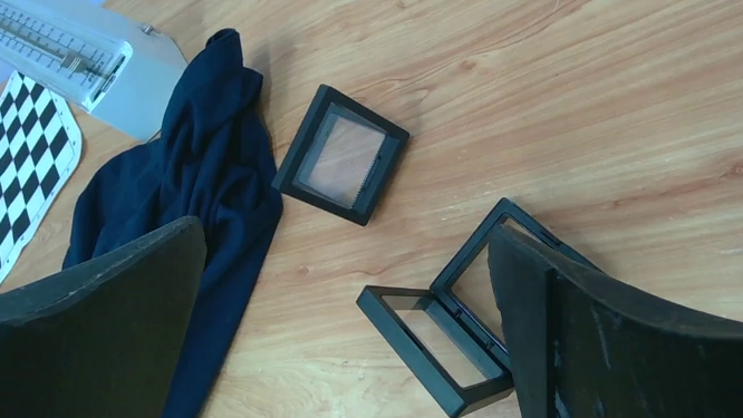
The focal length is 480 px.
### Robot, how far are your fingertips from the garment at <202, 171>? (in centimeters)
about 25.2 centimeters

